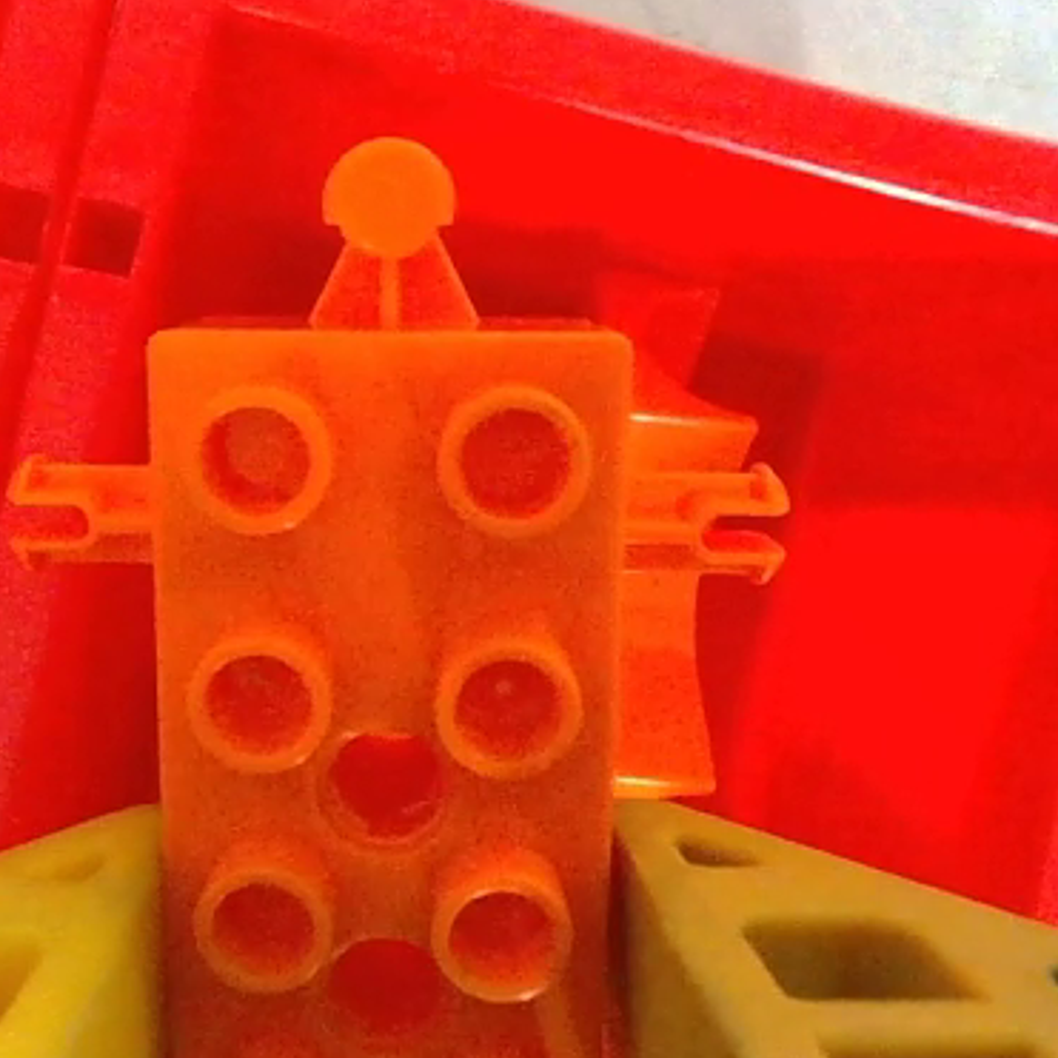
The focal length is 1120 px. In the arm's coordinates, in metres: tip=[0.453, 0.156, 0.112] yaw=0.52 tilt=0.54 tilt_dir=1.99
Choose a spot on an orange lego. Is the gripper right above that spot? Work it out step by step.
Orange lego: pixel (386, 611)
Where the gripper would land: (389, 865)
Gap right in the image ≈ -0.001 m
Gap up in the image ≈ 0.022 m
Image right, in the arm's axes = (cos(yaw), sin(yaw)) = (cos(0.52), sin(0.52)) = (0.868, 0.497)
Image up, in the arm's axes = (-sin(yaw), cos(yaw)) = (-0.497, 0.868)
Move = gap right · image right + gap up · image up = -0.001 · (0.868, 0.497) + 0.022 · (-0.497, 0.868) = (-0.012, 0.019) m
New position = tip + move = (0.453, 0.156) + (-0.012, 0.019) = (0.441, 0.175) m
Length of the move = √((-0.012)² + 0.019²) = 0.022 m
Lined up (within 0.02 m)? 0.022 ≥ 0.02, so no
